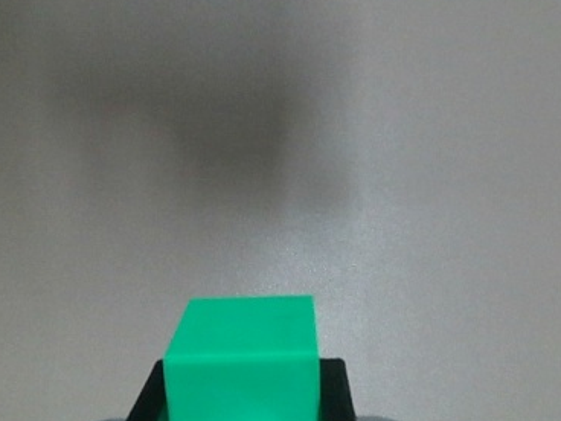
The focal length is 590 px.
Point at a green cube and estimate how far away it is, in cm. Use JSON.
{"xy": [243, 356], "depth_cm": 13.3}
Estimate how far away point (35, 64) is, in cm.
28.4
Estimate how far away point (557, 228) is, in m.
0.29
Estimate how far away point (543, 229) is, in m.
0.29
